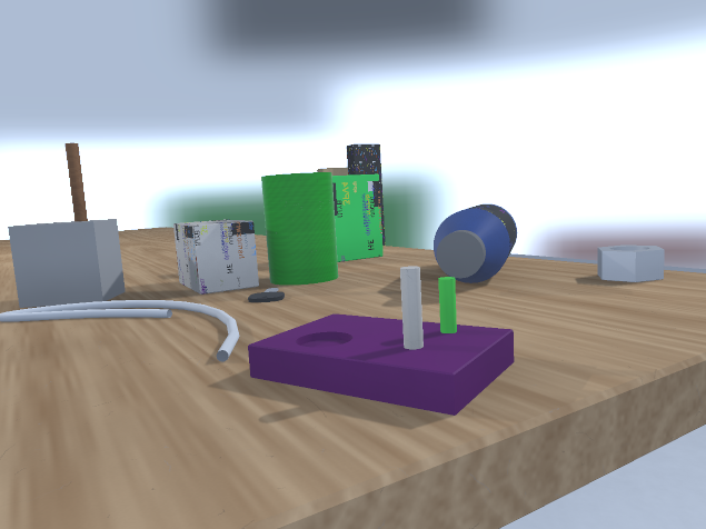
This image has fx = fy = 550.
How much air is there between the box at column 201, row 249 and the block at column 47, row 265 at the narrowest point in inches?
2
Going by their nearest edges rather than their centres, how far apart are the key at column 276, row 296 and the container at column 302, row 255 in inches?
1
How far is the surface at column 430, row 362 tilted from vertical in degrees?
90
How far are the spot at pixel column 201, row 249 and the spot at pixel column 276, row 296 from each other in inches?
3
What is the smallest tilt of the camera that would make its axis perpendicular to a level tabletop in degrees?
83
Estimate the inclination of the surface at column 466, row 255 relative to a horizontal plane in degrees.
90
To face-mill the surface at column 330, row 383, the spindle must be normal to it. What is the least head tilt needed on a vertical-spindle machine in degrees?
90
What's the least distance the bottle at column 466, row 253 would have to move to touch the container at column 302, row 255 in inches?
3
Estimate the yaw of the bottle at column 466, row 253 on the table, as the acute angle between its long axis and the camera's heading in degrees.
20
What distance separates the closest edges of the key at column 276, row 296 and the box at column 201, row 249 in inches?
1
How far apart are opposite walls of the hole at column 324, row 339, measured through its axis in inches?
1
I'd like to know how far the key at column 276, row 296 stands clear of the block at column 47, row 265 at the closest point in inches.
5
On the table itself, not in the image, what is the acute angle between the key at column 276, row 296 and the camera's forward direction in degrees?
1
